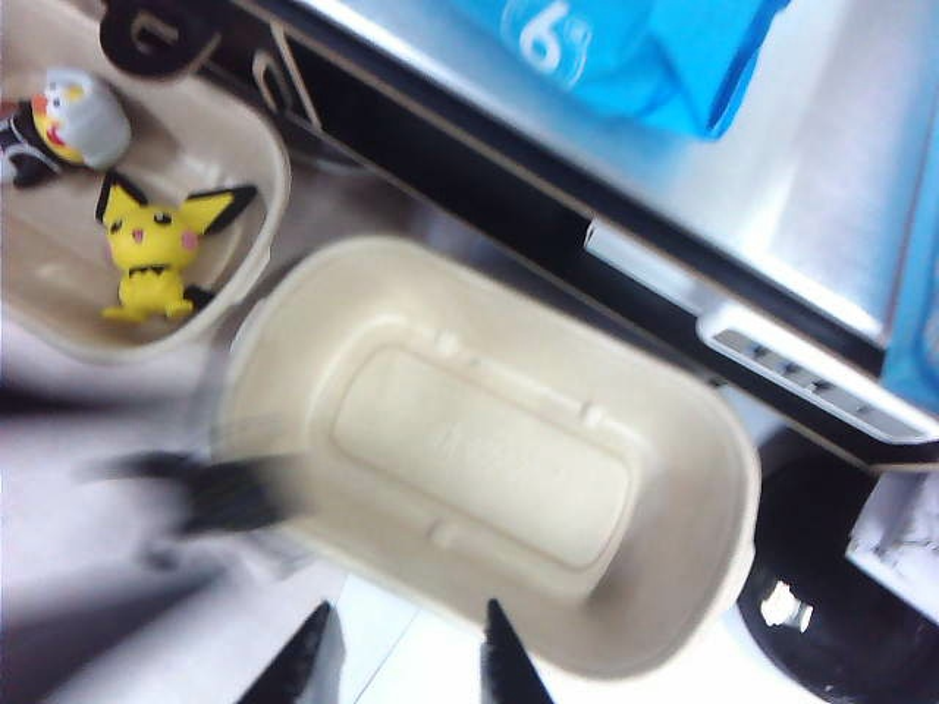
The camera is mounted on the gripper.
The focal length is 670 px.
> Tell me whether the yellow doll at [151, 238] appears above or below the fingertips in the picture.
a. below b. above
b
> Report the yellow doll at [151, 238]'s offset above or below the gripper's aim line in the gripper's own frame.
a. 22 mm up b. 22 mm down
b
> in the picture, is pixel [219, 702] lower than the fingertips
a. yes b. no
a
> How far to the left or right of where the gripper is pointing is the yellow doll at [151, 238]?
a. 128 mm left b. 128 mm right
a
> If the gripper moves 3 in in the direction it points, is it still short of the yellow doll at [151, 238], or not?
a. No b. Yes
b
